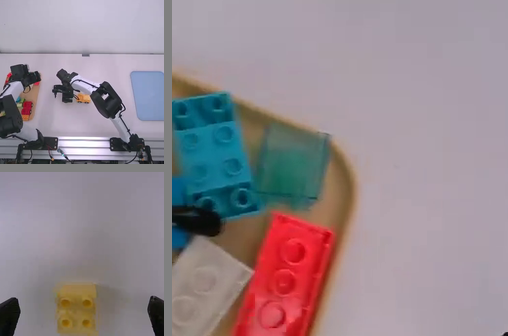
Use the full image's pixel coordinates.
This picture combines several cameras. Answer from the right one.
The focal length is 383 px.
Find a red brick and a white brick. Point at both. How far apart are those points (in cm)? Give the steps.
Red brick: pixel (284, 282), depth ≈ 18.6 cm
White brick: pixel (187, 313), depth ≈ 17.3 cm
Offset across the image ≈ 4.5 cm
Depth offset = 18.6 − 17.3 = 1.3 cm
Total distance = √(offset across the image² + depth offset²) = √(4.5² + 1.3²) = 4.7 cm
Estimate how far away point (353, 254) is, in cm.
21.0
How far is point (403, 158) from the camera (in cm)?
22.9
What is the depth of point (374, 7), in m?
0.25
